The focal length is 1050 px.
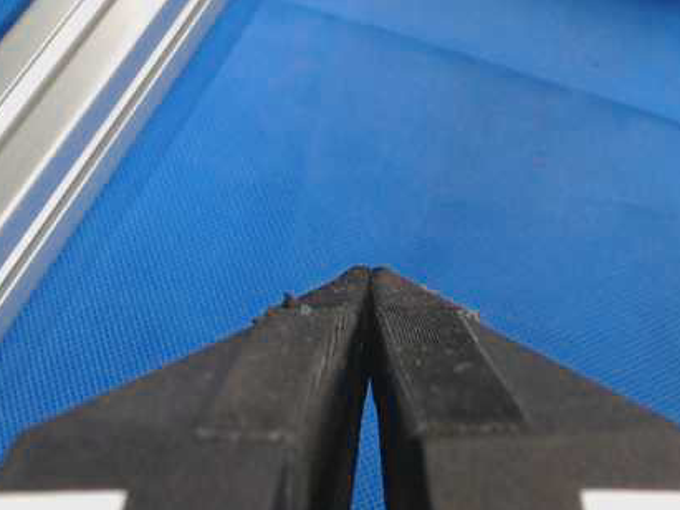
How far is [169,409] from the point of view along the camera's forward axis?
8.6 centimetres

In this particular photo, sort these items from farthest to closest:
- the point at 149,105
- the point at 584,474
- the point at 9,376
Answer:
1. the point at 149,105
2. the point at 9,376
3. the point at 584,474

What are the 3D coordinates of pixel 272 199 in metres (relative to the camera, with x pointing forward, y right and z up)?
(0.247, -0.016, 0.013)

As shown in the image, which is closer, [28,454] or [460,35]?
[28,454]

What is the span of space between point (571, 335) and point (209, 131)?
0.100 m

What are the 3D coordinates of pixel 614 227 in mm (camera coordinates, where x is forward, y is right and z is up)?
(243, 64, 6)

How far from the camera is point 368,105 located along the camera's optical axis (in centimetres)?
26.4

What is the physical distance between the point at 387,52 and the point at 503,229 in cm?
6.2

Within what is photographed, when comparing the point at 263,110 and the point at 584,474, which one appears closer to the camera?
the point at 584,474

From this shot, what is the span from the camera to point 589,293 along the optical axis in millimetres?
232

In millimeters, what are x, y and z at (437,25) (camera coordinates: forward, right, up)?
(281, 26, 61)

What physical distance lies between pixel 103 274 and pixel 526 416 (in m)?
0.168

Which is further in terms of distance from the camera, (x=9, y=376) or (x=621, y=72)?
(x=621, y=72)

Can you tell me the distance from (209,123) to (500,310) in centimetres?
8.6

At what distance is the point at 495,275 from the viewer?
0.235 metres

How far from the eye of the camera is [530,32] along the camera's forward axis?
0.919ft

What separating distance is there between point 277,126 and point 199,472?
19.2 centimetres

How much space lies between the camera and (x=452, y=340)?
0.109m

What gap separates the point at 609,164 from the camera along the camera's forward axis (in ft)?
0.834

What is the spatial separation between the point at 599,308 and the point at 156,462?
0.171 m

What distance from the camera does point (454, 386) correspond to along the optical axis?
9.2 centimetres

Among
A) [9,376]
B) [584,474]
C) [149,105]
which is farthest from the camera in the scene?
[149,105]

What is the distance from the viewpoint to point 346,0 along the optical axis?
0.286 m
